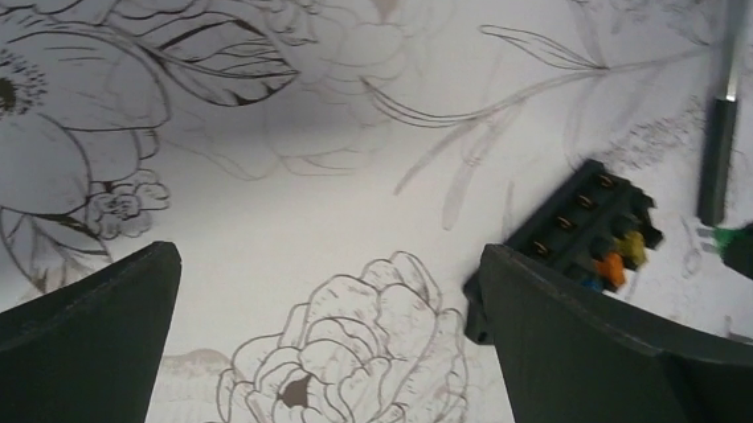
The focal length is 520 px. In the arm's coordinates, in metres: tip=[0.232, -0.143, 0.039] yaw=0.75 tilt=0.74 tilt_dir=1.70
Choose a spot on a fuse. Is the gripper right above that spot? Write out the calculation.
Fuse: pixel (612, 267)
Where the gripper would land: (266, 214)
Error right in the image ~ 0.149 m
Error up in the image ~ -0.039 m
Image right, in the arm's axes = (cos(yaw), sin(yaw)) = (cos(0.75), sin(0.75)) = (0.732, 0.682)
Image up, in the arm's axes = (-sin(yaw), cos(yaw)) = (-0.682, 0.732)
Move = error right * image right + error up * image up = 0.149 * (0.732, 0.682) + (-0.039) * (-0.682, 0.732) = (0.136, 0.073) m
Target = tip + move = (0.232, -0.143) + (0.136, 0.073) = (0.368, -0.070) m
Length of the move = sqrt(0.136**2 + 0.073**2) = 0.154 m
Lined up (within 0.02 m)? 0.154 >= 0.02, so no
